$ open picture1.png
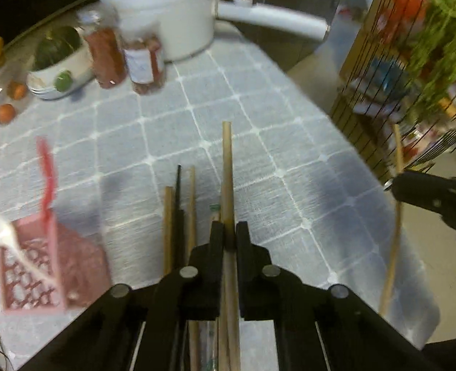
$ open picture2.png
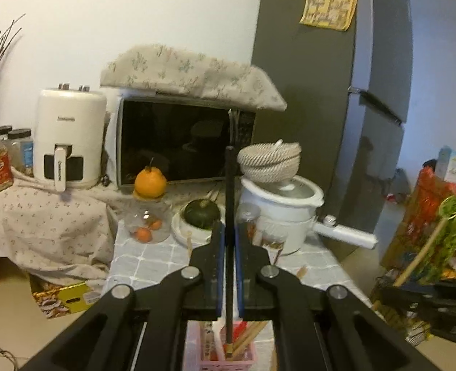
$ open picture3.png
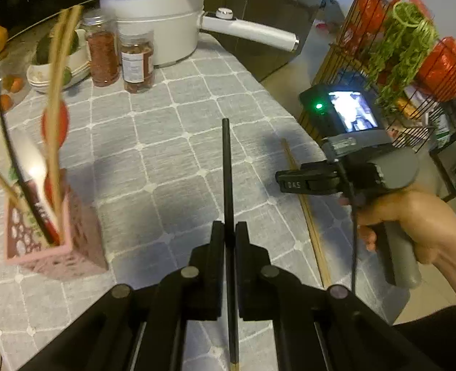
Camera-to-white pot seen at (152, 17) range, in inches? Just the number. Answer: 11.1
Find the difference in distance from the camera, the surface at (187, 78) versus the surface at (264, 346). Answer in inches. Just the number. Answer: 7.7
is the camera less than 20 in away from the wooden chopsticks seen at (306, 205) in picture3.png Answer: Yes.
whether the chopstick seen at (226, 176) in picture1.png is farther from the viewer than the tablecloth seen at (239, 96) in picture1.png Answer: No.
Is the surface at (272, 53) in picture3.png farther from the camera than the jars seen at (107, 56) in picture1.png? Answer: Yes.
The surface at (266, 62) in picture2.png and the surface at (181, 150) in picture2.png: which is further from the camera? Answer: surface at (266, 62) in picture2.png
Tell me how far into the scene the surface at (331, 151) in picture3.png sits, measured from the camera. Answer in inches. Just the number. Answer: 6.8
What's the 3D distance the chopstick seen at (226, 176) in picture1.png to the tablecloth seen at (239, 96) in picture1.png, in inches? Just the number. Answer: 8.7
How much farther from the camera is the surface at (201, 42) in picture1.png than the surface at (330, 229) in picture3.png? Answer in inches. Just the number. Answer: 2.6
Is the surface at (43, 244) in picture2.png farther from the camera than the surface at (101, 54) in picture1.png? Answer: Yes.
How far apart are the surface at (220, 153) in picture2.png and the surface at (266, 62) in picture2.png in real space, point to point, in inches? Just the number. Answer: 21.1
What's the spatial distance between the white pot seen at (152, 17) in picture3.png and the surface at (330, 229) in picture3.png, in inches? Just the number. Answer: 17.3
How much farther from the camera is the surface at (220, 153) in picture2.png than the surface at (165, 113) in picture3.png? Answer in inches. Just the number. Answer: 14.8
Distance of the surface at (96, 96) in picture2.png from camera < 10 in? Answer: No.
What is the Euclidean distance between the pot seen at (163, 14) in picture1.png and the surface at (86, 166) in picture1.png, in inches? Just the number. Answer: 9.7
